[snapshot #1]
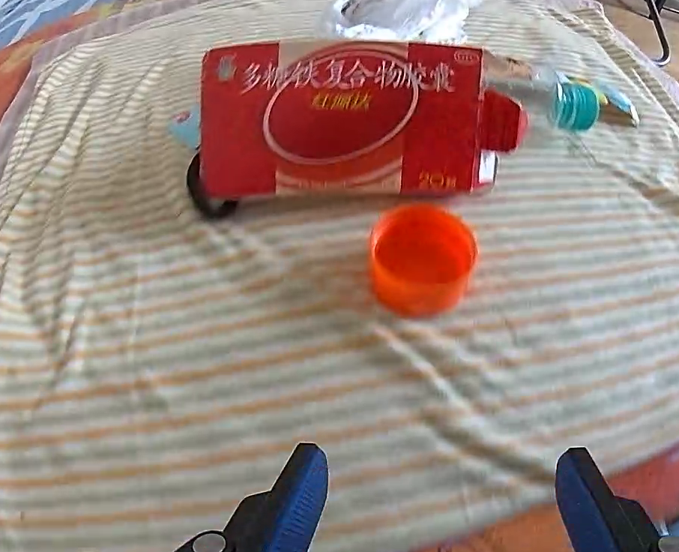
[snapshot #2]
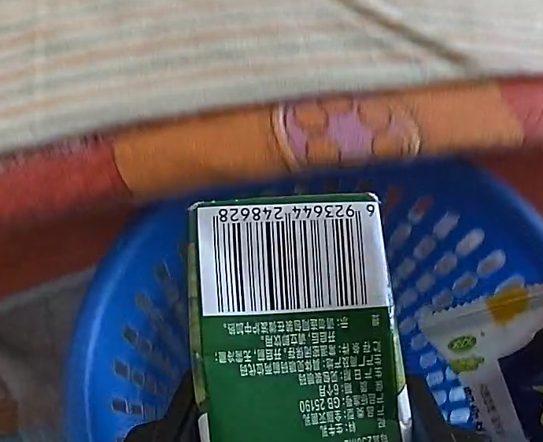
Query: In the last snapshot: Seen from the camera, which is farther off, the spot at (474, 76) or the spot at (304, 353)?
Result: the spot at (474, 76)
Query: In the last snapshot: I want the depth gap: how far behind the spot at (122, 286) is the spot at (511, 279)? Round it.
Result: approx. 0.05 m
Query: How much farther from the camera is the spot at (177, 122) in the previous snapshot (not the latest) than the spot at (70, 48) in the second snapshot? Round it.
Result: 0.11 m
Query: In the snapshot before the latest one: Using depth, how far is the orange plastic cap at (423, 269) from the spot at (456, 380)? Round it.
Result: approx. 0.05 m
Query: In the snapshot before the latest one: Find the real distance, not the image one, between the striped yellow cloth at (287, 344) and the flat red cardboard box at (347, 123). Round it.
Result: approx. 0.10 m
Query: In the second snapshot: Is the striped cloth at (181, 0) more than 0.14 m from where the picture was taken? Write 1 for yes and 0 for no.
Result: 1
